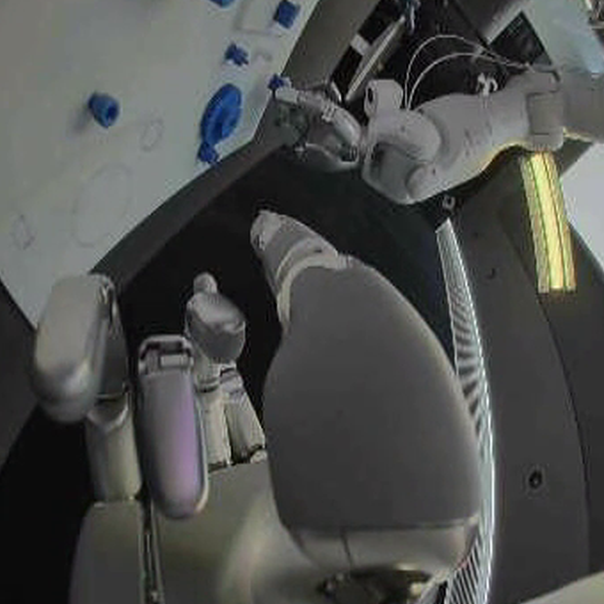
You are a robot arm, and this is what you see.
pixel (157, 125) range from camera (cm): 16
nearer the camera, pixel (63, 242) or pixel (462, 242): pixel (63, 242)
distance camera to pixel (132, 260) (cm): 27
farther object (pixel (98, 246) | pixel (459, 217)): pixel (459, 217)
